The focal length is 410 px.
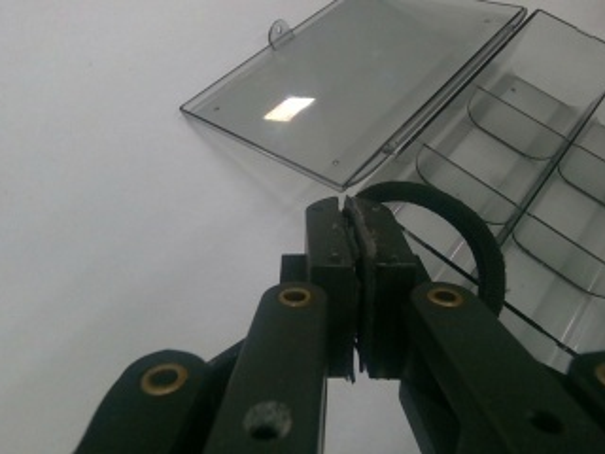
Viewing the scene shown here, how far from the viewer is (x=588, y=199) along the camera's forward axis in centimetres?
23.0

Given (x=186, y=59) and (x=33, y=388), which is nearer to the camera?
(x=33, y=388)

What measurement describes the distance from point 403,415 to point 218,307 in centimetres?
9.4

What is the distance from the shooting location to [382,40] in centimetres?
28.7

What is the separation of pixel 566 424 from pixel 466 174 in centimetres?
20.4

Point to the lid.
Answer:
(356, 86)

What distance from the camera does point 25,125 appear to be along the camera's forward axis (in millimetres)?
235

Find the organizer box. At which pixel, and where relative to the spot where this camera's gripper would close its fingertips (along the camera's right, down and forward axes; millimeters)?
(566, 190), offset (141, -28, 120)

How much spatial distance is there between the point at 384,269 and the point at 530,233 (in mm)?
172

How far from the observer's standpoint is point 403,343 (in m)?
0.081

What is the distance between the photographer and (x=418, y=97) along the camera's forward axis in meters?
0.263

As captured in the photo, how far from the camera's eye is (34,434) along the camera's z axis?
0.530 feet

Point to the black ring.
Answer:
(458, 224)

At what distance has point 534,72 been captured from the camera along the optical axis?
10.94 inches

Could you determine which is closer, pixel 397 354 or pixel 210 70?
pixel 397 354

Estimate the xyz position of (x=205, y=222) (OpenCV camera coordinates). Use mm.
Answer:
(-50, -2, 212)

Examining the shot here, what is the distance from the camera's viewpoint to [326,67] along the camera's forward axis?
272 mm

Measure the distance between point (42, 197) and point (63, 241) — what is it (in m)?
0.030

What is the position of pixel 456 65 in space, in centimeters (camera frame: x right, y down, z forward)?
(10.5, -11.1, 27.9)
